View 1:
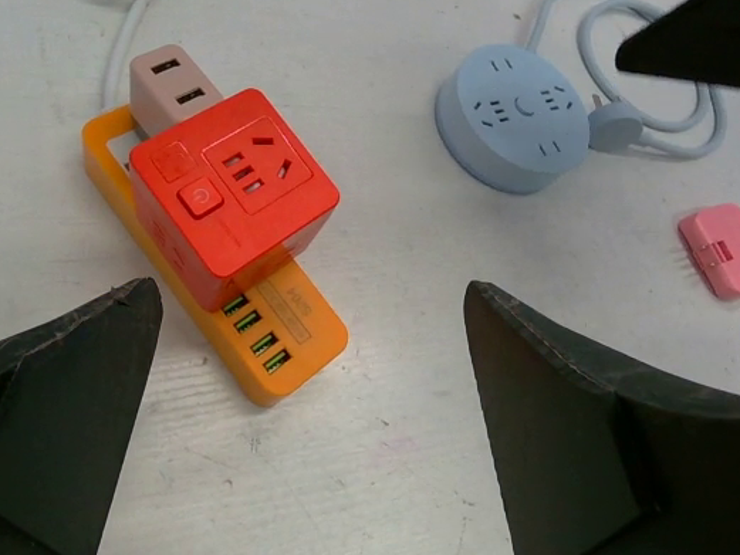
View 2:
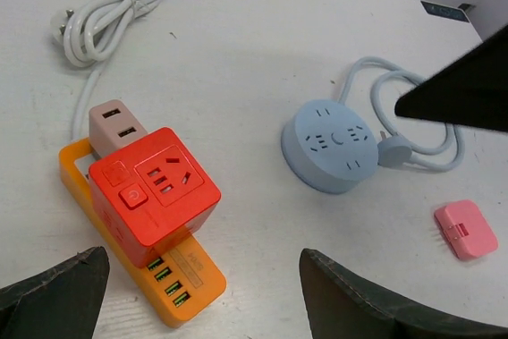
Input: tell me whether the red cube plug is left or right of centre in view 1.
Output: left
